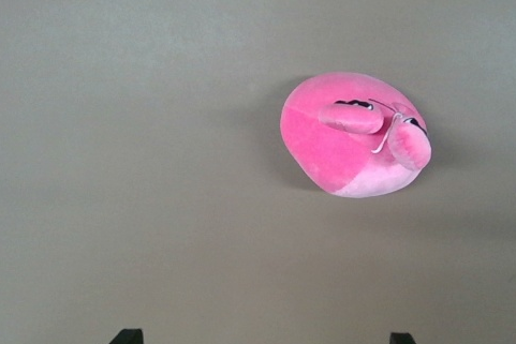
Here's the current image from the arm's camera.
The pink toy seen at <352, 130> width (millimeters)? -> 171
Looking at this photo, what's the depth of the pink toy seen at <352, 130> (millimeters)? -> 396
